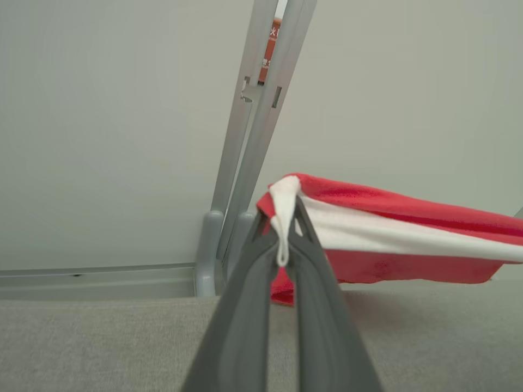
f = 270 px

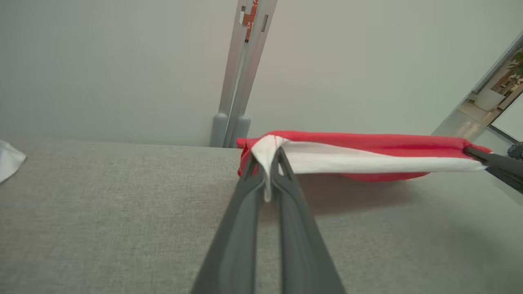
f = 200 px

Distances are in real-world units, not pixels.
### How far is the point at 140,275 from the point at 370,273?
About 188 mm.

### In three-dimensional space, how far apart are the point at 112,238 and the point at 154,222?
About 29 mm.

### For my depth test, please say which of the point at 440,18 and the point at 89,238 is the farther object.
The point at 440,18.

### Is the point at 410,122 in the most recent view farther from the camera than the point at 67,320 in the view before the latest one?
Yes.

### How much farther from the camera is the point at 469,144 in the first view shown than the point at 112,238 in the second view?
396 mm.

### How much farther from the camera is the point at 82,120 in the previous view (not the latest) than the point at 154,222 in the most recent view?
215 mm.

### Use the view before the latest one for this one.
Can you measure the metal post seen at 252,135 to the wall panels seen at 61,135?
About 280 mm.

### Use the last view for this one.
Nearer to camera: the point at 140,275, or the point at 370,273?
The point at 140,275.

